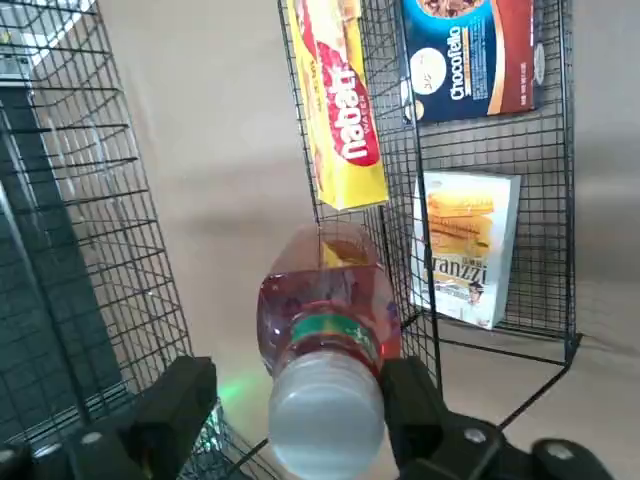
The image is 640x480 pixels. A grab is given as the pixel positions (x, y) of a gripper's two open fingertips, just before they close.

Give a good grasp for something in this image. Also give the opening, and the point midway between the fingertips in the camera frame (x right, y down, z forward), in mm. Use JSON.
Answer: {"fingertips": [[553, 274], [590, 281]], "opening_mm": 31, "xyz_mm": [243, 33, 376]}

